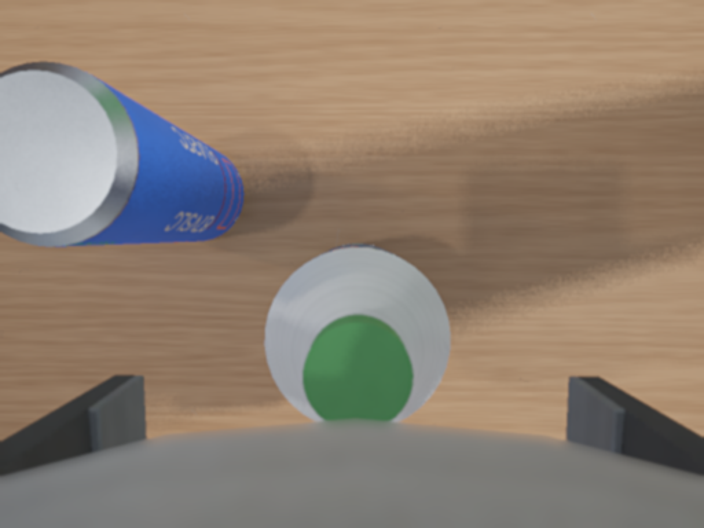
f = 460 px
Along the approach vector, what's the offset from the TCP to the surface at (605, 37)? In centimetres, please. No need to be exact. Around 16 cm forward.
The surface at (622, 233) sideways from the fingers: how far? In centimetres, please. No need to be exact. 15 cm to the right to line up with the surface at (622, 233).
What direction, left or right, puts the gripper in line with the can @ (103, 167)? left
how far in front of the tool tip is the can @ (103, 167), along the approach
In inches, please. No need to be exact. Approx. 1 in.
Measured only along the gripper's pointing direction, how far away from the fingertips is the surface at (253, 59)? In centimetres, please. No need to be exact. Around 16 cm forward.
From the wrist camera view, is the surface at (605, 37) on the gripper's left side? no
